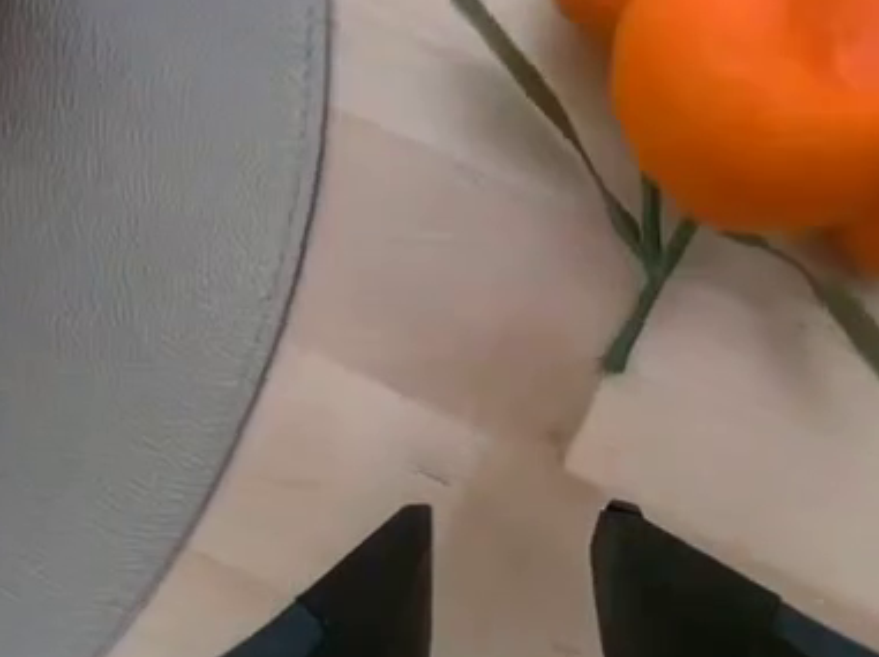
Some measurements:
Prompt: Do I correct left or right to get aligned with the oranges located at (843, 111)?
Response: right

